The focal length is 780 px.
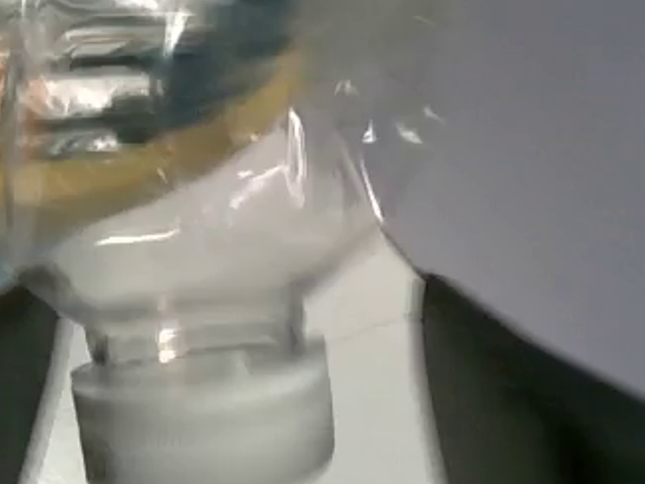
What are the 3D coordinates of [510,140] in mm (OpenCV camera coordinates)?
(112, -61, 474)

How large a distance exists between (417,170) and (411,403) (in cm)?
15.9

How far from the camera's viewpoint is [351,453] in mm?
503

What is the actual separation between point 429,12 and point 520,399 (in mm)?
393

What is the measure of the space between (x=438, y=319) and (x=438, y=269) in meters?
0.445

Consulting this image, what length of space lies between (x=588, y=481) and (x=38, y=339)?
9.4 cm

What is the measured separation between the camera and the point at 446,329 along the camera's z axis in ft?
0.406

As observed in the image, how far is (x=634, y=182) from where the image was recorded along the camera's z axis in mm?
447

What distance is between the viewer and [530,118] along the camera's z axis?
1.503 feet

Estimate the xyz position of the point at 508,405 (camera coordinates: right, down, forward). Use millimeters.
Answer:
(22, 19, 94)

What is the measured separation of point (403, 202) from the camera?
550 mm

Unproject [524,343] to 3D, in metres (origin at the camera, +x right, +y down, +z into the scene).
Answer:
(0.027, 0.014, 0.109)

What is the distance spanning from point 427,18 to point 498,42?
0.044 meters

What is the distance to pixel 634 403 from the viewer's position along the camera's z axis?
9.0 cm

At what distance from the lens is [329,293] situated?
21.02 inches

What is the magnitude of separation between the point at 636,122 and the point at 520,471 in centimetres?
37.6

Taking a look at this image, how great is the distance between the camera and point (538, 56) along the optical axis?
0.432m

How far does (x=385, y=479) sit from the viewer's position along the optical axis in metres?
0.511
